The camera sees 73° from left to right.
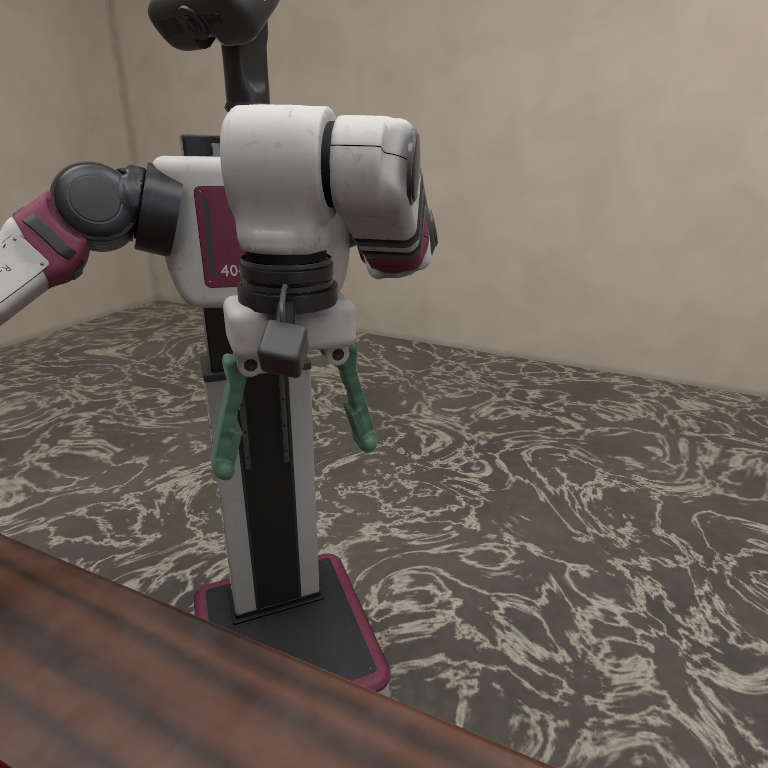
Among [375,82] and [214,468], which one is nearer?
[214,468]

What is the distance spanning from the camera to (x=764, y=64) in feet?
8.131

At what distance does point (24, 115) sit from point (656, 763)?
4.453 metres

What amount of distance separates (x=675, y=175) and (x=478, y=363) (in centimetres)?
149.5

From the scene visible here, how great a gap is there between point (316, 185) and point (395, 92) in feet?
10.904

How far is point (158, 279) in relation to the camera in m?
4.503

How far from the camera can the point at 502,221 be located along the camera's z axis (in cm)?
321.2

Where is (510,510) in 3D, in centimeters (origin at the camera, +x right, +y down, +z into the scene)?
(49.0, 49.0, 200.6)

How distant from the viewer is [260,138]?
0.976 ft

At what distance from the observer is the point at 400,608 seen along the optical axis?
1.567 metres

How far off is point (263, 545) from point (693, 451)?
214.6 centimetres

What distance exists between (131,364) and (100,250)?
9.201 feet

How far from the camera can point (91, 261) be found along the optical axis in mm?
3939

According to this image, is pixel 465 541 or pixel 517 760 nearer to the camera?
pixel 517 760

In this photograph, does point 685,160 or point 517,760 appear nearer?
point 517,760

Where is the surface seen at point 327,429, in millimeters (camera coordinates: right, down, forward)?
(-278, 224, 2551)

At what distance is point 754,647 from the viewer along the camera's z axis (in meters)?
1.470

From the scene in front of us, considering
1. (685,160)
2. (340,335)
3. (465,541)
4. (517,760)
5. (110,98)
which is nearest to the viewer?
(340,335)

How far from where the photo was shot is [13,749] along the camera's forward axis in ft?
1.486

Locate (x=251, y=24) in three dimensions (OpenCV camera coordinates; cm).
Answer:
(-15.4, -41.9, 60.3)

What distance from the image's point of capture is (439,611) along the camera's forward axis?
1.560m

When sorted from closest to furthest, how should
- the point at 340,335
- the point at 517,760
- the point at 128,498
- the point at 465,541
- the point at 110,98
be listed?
the point at 340,335 < the point at 517,760 < the point at 465,541 < the point at 128,498 < the point at 110,98

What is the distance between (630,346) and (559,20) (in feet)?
6.052
